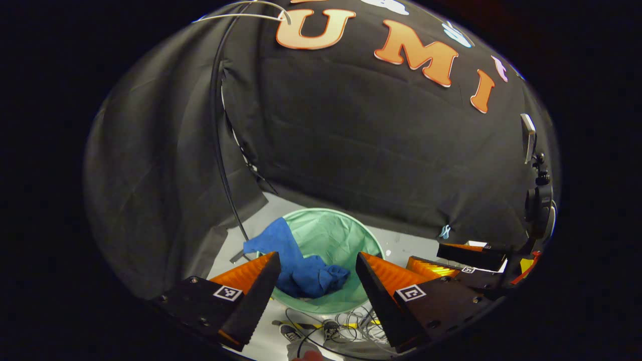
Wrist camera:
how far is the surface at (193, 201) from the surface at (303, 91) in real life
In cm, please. 76.5 cm
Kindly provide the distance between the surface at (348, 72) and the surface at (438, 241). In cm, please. 143.1 cm
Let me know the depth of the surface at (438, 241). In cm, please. 97.0 cm
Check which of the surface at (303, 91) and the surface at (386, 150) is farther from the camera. The surface at (386, 150)
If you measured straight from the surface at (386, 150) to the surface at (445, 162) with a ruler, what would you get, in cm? 32.3 cm
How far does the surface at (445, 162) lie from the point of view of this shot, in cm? 61.0 cm
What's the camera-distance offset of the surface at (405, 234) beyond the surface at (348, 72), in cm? 55.8 cm
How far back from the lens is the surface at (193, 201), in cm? 59.8 cm
